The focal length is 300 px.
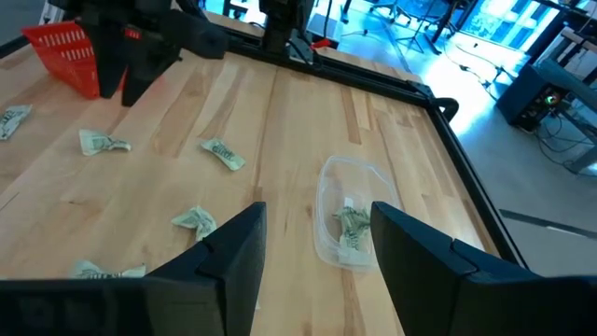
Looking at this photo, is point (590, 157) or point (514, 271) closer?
point (514, 271)

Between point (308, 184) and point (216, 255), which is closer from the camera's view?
point (216, 255)

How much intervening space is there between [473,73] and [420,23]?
1.27m

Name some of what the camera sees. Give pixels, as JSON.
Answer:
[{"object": "clear container", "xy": [345, 224]}]

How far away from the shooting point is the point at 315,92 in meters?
0.59

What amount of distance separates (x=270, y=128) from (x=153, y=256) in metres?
0.26

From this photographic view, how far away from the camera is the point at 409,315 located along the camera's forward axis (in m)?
0.08

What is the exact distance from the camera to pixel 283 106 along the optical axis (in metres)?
0.53

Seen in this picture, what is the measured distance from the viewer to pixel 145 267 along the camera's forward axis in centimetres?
27.0

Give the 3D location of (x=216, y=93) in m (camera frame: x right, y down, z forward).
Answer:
(-0.129, -0.119, 0.496)

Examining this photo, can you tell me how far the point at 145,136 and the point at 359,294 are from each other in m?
0.32

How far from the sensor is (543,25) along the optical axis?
3.65 metres

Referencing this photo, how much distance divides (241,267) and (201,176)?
1.010 ft

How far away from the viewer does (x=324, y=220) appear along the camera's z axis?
366 mm

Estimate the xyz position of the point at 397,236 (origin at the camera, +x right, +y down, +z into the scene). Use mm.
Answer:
(28, 19, 85)

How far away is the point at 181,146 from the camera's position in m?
0.39

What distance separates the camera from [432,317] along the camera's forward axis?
2.73 inches

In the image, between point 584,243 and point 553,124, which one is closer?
point 584,243
